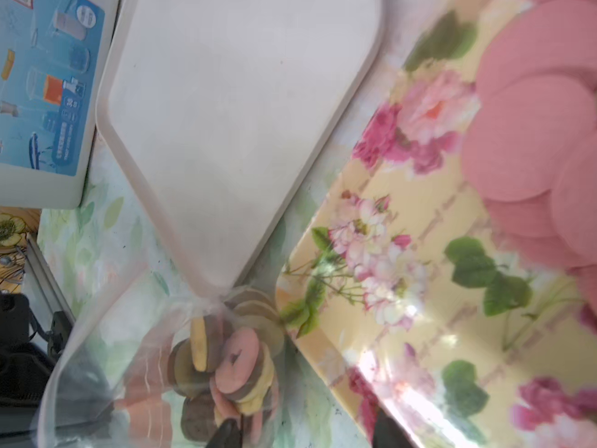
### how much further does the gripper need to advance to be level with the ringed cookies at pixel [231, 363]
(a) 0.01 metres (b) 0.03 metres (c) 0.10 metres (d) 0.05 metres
(d) 0.05 metres

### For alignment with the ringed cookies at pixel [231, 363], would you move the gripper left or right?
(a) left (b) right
(a) left

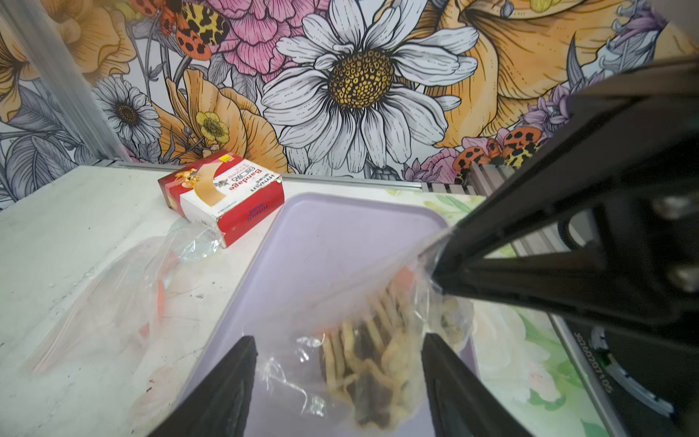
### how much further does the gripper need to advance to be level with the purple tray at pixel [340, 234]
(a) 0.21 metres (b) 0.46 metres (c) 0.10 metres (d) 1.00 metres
(a) 0.21 metres

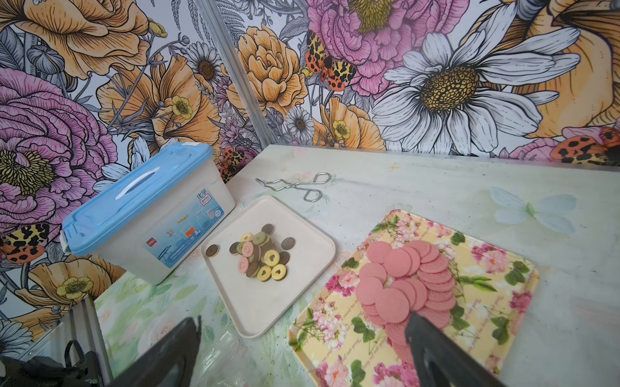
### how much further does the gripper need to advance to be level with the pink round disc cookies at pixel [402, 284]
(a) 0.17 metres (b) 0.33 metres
(a) 0.17 metres

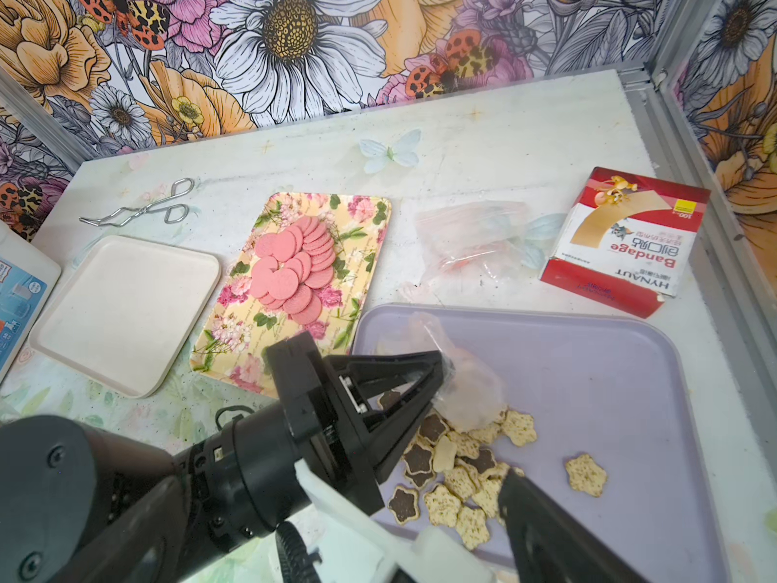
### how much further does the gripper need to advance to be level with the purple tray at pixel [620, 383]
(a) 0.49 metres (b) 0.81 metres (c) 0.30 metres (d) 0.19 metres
(d) 0.19 metres

